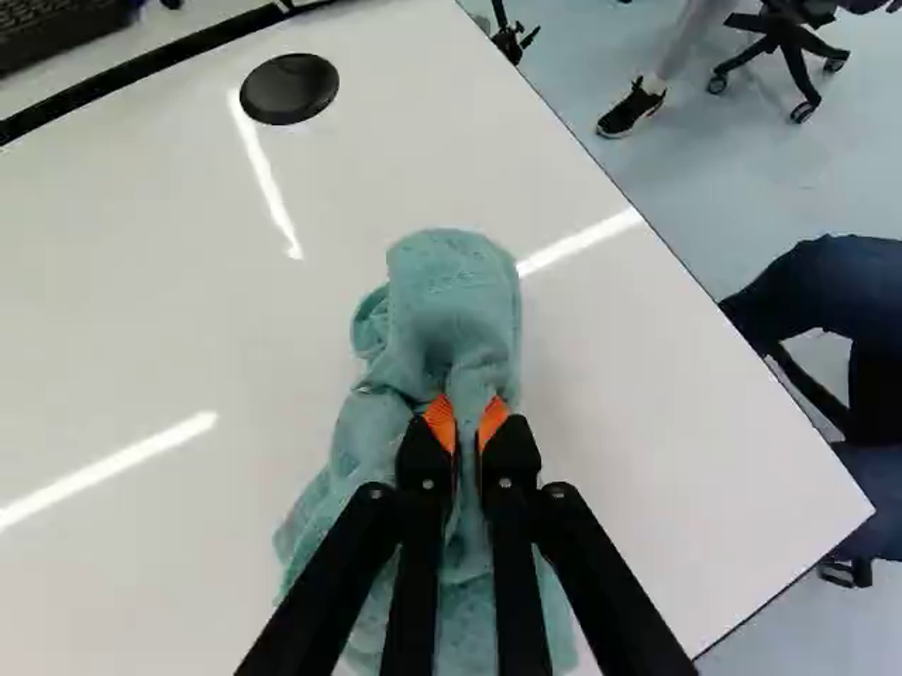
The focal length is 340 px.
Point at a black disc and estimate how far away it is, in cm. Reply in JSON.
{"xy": [288, 89], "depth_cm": 29.6}
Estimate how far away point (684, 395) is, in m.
0.215
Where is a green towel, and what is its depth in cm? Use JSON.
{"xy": [451, 290], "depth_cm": 15.1}
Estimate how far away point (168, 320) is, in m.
0.234
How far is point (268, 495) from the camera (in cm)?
19.7
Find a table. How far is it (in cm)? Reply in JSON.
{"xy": [157, 309], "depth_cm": 23.6}
